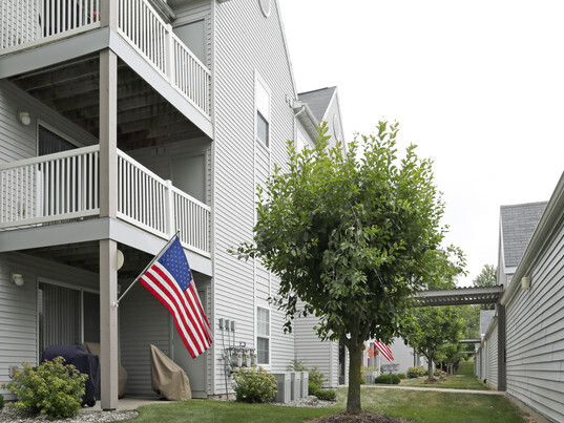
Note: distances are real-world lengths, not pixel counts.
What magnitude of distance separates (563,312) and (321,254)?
3.81m

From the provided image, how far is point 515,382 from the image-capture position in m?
17.0

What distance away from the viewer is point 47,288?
1179 centimetres

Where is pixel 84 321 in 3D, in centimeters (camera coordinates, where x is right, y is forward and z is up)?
(-410, 1288, -229)

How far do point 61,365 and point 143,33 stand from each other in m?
6.17

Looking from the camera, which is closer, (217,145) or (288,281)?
(288,281)

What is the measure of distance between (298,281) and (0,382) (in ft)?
17.0

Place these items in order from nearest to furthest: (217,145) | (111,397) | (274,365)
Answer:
(111,397), (217,145), (274,365)

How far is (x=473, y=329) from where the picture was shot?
71.9 metres

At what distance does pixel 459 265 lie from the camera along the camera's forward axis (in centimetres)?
1145

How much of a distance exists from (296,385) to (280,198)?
644 cm

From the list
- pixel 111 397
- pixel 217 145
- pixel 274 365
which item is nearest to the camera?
pixel 111 397

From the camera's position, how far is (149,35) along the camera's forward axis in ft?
39.0

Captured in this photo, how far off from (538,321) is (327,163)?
4.97 meters

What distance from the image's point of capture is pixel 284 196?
35.4 feet

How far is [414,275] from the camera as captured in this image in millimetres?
11086

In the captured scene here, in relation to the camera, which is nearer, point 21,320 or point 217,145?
point 21,320

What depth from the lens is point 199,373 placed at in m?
13.3

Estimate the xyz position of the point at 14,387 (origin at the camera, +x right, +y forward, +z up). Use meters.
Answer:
(-3.84, 8.87, -2.53)

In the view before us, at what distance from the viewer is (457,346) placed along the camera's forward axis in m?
44.9

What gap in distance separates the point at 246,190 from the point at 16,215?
7131 millimetres

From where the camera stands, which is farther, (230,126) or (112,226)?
(230,126)

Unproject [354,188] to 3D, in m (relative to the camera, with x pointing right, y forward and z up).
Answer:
(1.16, 9.99, 0.37)
